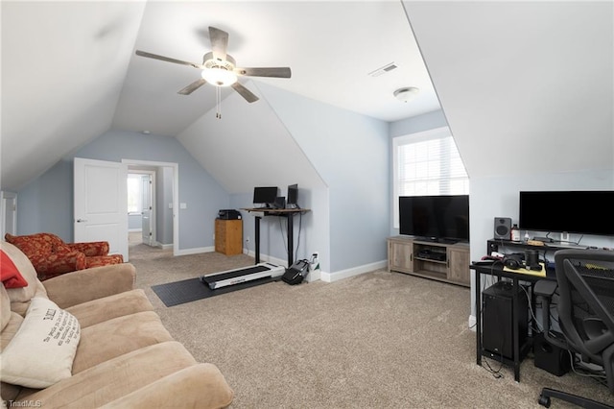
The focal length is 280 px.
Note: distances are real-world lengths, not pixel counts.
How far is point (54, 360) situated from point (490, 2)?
2853mm

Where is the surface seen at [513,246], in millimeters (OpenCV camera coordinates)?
(1809, 365, 2434)

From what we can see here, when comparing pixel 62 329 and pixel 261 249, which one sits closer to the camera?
pixel 62 329

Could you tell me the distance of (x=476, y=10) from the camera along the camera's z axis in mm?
1650

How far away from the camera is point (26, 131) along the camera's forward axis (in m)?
2.28

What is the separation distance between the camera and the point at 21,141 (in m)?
2.38

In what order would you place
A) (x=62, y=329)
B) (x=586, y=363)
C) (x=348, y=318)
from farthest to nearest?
(x=348, y=318) > (x=586, y=363) > (x=62, y=329)

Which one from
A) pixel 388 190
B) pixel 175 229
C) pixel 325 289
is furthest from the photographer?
pixel 175 229

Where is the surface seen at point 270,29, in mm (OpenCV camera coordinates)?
(-306, -1448, 2301)

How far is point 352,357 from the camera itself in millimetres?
2230

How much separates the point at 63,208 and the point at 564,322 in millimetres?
7038

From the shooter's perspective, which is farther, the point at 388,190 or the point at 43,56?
the point at 388,190

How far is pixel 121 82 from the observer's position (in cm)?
329

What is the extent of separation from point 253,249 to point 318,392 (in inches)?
179

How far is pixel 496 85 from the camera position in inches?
79.7

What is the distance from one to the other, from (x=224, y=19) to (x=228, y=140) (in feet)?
9.67

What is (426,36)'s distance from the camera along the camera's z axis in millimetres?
1867

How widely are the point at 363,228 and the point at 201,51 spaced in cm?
344

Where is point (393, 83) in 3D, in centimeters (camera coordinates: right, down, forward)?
(104, -146, 334)

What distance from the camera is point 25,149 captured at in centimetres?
264

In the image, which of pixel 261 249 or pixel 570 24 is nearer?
pixel 570 24

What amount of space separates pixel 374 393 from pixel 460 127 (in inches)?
86.7

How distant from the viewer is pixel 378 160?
196 inches
